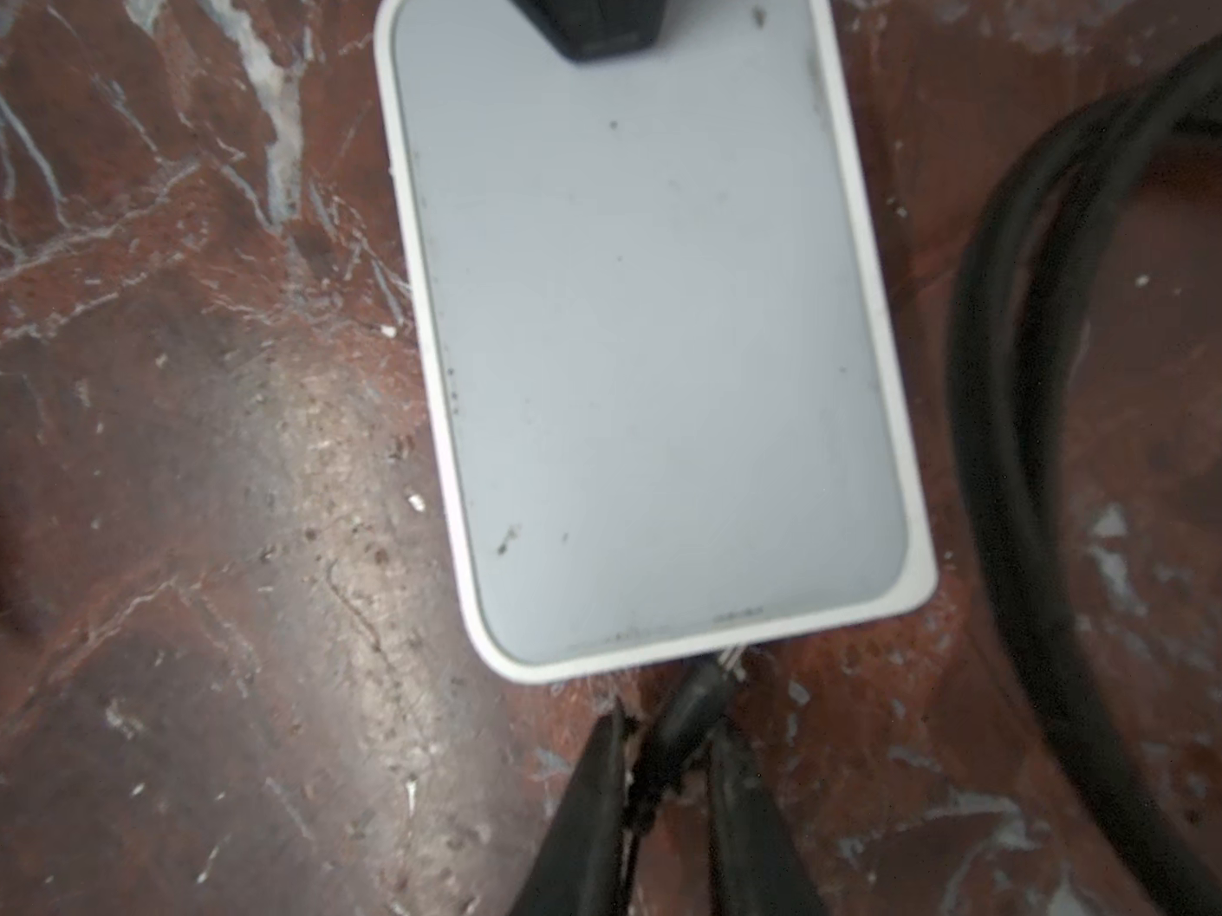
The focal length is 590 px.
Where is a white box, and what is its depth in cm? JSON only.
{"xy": [640, 314], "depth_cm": 8.9}
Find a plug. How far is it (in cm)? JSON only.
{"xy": [690, 706], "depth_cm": 9.4}
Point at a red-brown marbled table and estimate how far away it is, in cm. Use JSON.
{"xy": [163, 468], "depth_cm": 11.1}
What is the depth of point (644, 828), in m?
0.104
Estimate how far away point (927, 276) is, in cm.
11.0
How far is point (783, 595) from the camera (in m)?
0.086
